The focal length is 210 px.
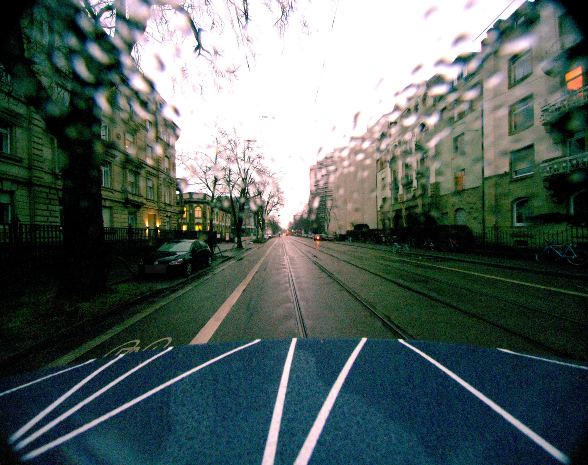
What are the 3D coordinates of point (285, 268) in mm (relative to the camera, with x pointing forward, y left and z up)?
(10044, 479, -1610)

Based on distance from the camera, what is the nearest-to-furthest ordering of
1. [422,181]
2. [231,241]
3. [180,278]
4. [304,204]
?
[180,278], [422,181], [231,241], [304,204]

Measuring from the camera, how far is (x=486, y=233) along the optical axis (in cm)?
1723

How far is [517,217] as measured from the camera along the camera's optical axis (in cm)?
1568

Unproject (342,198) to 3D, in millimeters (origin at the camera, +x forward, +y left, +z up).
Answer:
(65530, -15009, 11424)

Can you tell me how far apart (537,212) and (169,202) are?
3549cm

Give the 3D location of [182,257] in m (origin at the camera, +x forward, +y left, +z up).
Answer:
(8.22, 4.46, -0.90)

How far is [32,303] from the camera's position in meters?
4.69

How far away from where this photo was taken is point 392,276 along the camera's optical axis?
307 inches

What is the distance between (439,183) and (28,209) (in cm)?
3302

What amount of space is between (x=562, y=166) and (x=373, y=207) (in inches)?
1244

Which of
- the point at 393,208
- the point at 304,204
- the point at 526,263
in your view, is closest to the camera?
the point at 526,263

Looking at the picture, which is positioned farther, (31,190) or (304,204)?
(304,204)

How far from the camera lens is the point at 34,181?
1210 cm

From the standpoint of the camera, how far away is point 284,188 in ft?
158

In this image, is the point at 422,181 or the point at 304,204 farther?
the point at 304,204

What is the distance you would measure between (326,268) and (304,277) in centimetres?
228

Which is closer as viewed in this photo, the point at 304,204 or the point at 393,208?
the point at 393,208

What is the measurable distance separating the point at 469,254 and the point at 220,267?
14.8 m

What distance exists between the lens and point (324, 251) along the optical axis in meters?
18.1

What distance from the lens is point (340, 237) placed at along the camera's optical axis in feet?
131

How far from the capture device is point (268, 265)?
1104 cm

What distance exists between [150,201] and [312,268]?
22.1 metres
